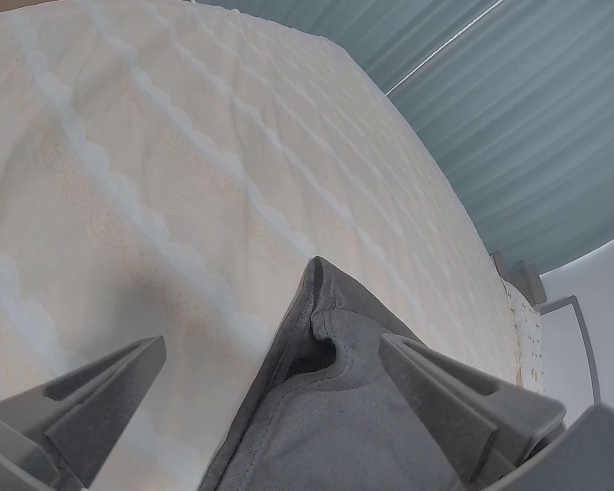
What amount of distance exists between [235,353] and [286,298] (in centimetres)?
5.0

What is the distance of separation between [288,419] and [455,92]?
1469 mm

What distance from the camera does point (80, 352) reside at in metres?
0.068

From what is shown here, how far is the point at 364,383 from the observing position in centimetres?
16.0

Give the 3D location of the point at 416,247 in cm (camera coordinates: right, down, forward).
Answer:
(16.8, 0.5, 35.4)

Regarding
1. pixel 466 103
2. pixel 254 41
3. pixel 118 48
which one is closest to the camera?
pixel 118 48

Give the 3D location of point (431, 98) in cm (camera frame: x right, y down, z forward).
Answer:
(69.0, -75.5, 106.1)

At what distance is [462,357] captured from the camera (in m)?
0.353

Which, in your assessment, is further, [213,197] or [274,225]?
[274,225]

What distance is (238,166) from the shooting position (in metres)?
0.170

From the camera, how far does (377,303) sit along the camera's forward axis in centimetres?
20.3

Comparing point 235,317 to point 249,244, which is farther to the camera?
point 249,244

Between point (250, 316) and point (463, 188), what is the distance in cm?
158.3

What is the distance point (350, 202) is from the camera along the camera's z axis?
263mm

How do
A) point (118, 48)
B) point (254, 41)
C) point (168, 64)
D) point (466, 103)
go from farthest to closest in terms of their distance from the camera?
point (466, 103), point (254, 41), point (168, 64), point (118, 48)

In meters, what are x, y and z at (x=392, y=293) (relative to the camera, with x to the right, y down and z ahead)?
(0.093, 0.052, 0.253)

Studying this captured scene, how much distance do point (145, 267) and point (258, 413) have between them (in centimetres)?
9.5

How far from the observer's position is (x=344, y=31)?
0.983 m

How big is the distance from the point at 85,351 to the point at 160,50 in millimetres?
256

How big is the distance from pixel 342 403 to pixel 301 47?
2.134 feet

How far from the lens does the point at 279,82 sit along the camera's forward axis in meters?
0.284

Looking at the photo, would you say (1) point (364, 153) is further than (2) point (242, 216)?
Yes

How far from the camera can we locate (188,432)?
0.284ft
